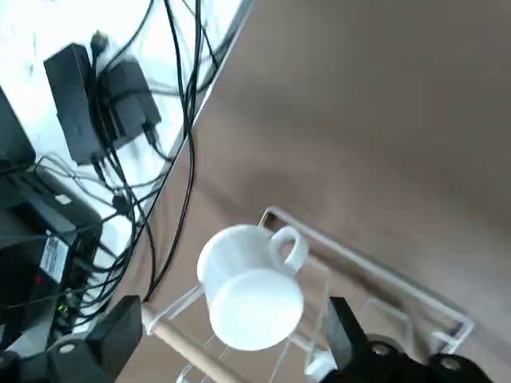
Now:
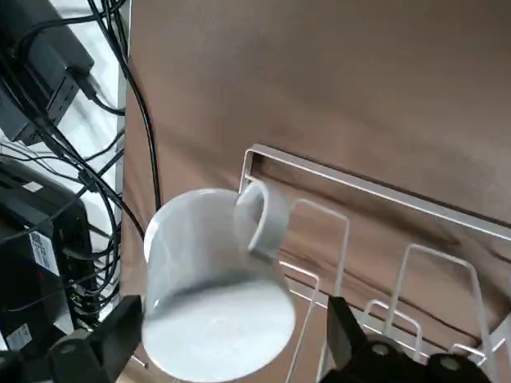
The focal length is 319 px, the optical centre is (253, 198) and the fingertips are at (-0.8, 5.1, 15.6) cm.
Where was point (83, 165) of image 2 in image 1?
[128, 191]
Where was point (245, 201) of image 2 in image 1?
[277, 239]
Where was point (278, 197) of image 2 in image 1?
[301, 240]
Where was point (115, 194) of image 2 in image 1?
[144, 222]
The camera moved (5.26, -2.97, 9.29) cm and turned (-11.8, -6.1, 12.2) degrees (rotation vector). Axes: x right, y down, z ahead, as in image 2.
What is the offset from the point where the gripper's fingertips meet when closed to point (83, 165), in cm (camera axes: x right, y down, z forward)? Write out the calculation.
Match in image 1: (128, 191)
Lens distortion: small
With the camera's turn undone = (128, 191) rotated by (11.8, 6.1, -12.2) degrees = (158, 149)
Shift in x = 158 - 83 = 75 px
Pixels from centre = 158 - 253 = -95 px
Depth = (focal length * move right - pixels from centre * move ahead) / shift = (319 * 5.26 - (-95) * 9.29) / 75 = (1677.94 - (-882.55)) / 75 = 2560.49 / 75 = 34.1 cm
Right of the camera = (x - centre x) * depth / focal length = (83 - 253) * 34.1 / 319 = -18.2 cm
Down from the camera = (y - centre y) * depth / focal length = (165 - 198) * 34.1 / 319 = -3.5 cm
Offset = (right, down, depth) - fingertips = (-18.2, -3.5, 34.1) - (-0.8, 5.1, 15.6) = (-17.4, -8.6, 18.5) cm
Is that point where the fingertips would close? no
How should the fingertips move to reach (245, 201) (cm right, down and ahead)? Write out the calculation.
Match in image 1: (277, 239)
Lens distortion: small
With the camera's turn undone = (277, 239) rotated by (11.8, 6.1, -12.2) degrees = (313, 164)
Shift in x = 313 - 245 = 68 px
Pixels from centre = 313 - 253 = 60 px
Depth = (focal length * move right - pixels from centre * move ahead) / shift = (319 * 5.26 - 60 * 9.29) / 68 = (1677.94 - 557.4) / 68 = 1120.54 / 68 = 16.5 cm
Right of the camera = (x - centre x) * depth / focal length = (245 - 253) * 16.5 / 319 = -0.4 cm
Down from the camera = (y - centre y) * depth / focal length = (201 - 198) * 16.5 / 319 = 0.2 cm
Offset = (right, down, depth) - fingertips = (-0.4, 0.2, 16.5) - (-0.8, 5.1, 15.6) = (0.4, -4.9, 0.9) cm
Is that point where the fingertips would close? no
